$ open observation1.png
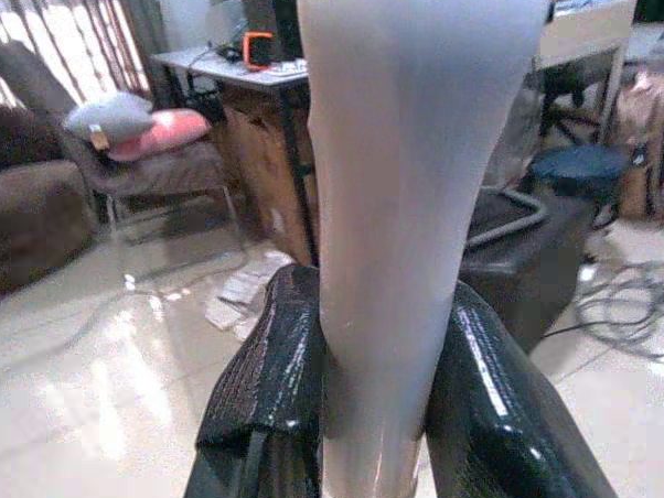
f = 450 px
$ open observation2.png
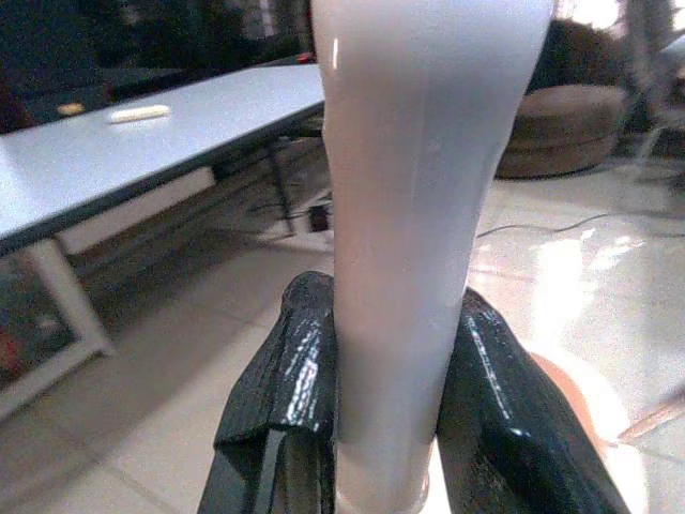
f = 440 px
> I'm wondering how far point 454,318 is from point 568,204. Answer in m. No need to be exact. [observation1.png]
About 1.07 meters.
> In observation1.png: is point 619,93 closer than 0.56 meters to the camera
No.
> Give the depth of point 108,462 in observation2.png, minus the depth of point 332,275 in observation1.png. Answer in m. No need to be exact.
0.87 meters.
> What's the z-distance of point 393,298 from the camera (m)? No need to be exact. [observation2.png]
About 0.06 meters.
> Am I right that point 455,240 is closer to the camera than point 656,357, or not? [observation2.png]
Yes.
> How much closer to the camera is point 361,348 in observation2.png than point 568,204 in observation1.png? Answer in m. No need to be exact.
0.94 meters.
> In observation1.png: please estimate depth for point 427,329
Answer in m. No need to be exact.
About 0.07 meters.
